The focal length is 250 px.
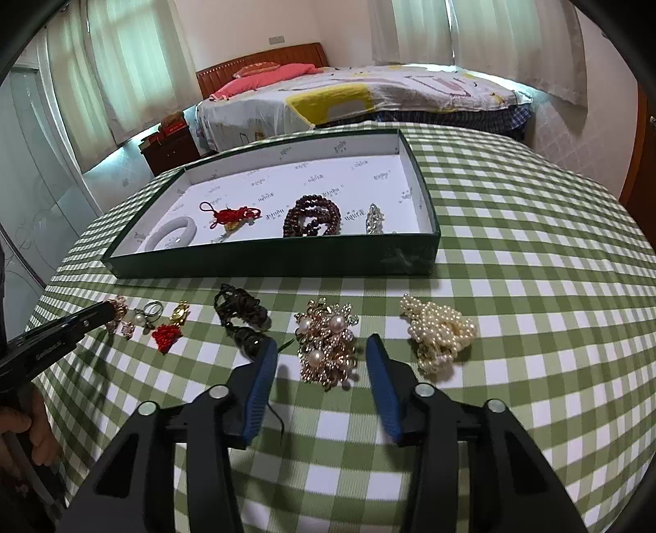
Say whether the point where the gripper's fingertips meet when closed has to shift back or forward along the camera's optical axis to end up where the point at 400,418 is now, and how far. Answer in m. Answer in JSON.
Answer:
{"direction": "back", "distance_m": 0.062}

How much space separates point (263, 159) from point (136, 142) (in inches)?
93.61

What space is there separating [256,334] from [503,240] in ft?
0.640

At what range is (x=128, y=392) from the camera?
0.436 feet

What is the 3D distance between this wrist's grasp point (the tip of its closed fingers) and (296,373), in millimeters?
19

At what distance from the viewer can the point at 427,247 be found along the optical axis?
0.440ft

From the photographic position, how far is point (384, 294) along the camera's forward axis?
152 mm

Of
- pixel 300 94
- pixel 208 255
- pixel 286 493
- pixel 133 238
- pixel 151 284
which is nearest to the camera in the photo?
pixel 286 493

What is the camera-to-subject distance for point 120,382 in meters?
0.139

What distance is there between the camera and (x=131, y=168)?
1.740 meters

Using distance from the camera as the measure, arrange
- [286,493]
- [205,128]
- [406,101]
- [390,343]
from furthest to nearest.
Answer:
[205,128] > [406,101] > [390,343] > [286,493]

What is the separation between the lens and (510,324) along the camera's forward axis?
0.118 meters

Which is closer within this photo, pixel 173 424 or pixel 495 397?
pixel 173 424

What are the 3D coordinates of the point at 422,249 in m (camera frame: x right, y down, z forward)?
(0.059, -0.019, 0.136)

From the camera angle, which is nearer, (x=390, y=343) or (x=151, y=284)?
(x=390, y=343)

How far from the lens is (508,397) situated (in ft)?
0.303

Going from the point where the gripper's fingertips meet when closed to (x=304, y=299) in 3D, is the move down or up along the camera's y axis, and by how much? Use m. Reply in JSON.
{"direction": "up", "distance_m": 0.025}

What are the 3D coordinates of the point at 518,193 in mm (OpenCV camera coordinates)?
(217, -96, 198)

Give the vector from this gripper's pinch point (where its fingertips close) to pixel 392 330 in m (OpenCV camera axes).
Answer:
(0.040, -0.009, 0.006)

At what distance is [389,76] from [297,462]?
3.620 feet

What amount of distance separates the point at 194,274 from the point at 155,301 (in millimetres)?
48

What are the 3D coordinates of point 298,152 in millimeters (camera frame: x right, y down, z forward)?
(-28, -171, 300)

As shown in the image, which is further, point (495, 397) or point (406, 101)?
point (406, 101)

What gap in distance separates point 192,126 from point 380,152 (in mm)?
2323

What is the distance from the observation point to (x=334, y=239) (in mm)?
141

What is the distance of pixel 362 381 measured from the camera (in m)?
0.120

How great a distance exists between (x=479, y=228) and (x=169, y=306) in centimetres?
26.4
